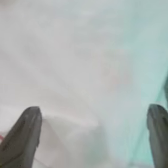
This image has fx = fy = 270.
[INFO] distance from camera to the white sleeve seen at x=67, y=54: 12.7 cm.
[INFO] point x=166, y=47 or point x=19, y=139 in front: Point x=19, y=139.
[INFO] 3D dist point x=159, y=93 to the white sleeve seen at x=67, y=54: 4.6 cm.
